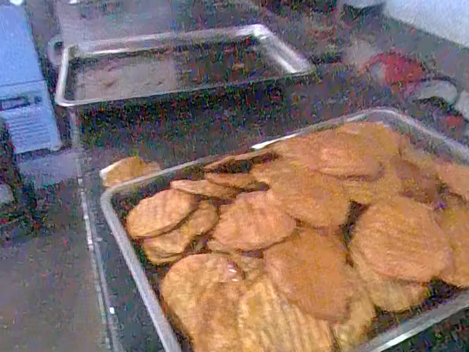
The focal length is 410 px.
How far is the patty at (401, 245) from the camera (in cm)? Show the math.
Edges: (351, 240), (448, 240)
Physical size: about 11.8 cm
Apparent size = 448 - 351 = 97 px
Depth = focal length * physical size / apparent size = 410 * 11.8 / 97 = 49.9 cm
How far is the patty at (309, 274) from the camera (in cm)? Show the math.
Edges: (310, 227), (311, 315)
Physical size: about 10.3 cm
Apparent size = sqrt((311 - 310)^2 + (315 - 227)^2) = 88 px
Depth = focal length * physical size / apparent size = 410 * 10.3 / 88 = 48.0 cm
